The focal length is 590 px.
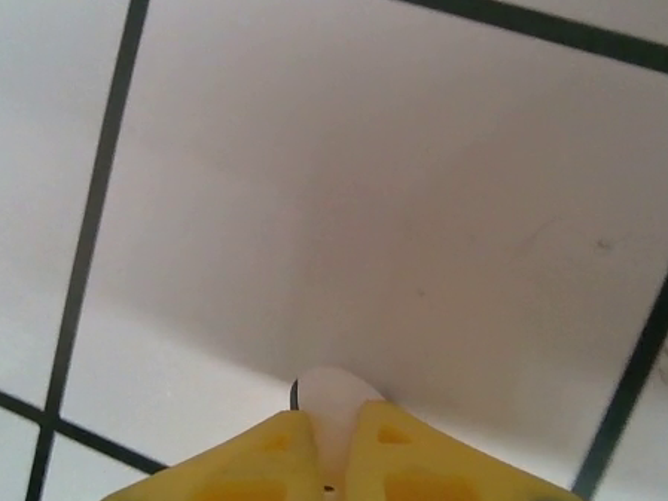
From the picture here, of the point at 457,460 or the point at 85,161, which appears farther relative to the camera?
the point at 85,161

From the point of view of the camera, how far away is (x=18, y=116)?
11.1 centimetres

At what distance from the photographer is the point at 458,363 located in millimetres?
102

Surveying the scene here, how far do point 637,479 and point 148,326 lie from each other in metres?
0.090

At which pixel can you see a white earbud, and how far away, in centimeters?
[334,390], 10.2 centimeters

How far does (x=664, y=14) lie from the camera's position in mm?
85

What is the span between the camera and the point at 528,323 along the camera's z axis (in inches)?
3.86

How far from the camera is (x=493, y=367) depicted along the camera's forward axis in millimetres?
101

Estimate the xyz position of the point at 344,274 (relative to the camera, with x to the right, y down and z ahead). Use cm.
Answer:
(0.2, 0.4, 10.3)

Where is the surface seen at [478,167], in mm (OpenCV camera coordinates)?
(23, -13, 95)

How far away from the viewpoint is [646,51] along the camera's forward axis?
0.284 feet

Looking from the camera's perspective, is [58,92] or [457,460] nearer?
[457,460]

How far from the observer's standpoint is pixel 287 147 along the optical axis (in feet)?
0.331

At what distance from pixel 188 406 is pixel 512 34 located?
8.8 centimetres

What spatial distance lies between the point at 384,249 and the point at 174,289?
0.133ft

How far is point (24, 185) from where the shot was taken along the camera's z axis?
113mm
